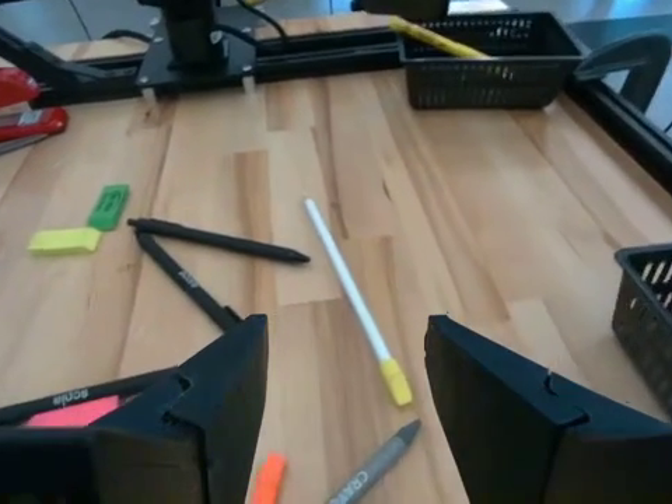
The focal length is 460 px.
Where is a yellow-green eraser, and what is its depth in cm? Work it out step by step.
Location: (55, 242)
Edges: (29, 244), (98, 239)
Apparent size = sqrt((98 - 29)**2 + (244 - 239)**2) = 69 px
True size ~ 5.1 cm
Distance from the camera = focal length * true size / apparent size = 460 * 5.1 / 69 = 34.0 cm
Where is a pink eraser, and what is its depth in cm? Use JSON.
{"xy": [77, 415], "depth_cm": 23.6}
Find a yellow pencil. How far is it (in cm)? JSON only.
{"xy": [450, 42], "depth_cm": 44.4}
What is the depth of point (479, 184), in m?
0.36
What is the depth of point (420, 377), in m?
0.25
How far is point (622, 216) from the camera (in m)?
0.32
